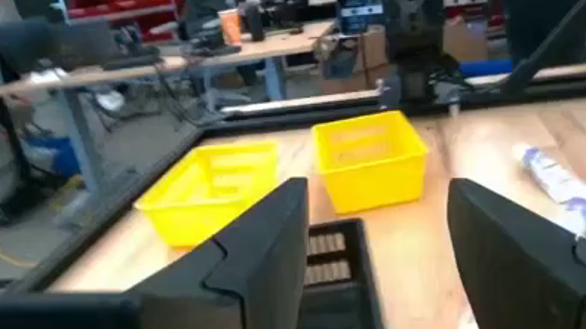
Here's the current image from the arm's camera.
> Give the distance from the end effector fingertips to the small white-and-blue toothpaste tube at [565, 188]. Measure in millimetres.
The fingertips are 417 mm from the small white-and-blue toothpaste tube at [565, 188].
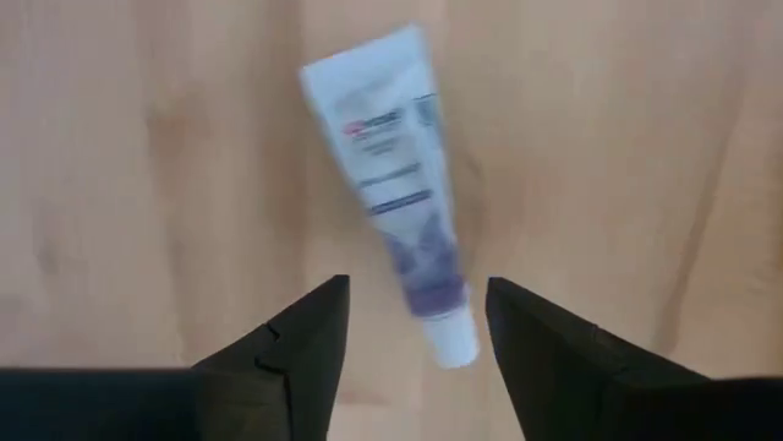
> Give the distance from the end effector fingertips to the white cap. Measure in millimetres.
The fingertips are 21 mm from the white cap.
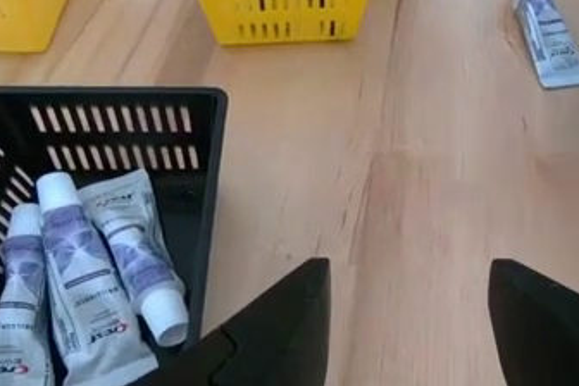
> Give the distance from the end effector fingertips to the black basket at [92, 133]. Measure in millimetres.
The fingertips are 220 mm from the black basket.
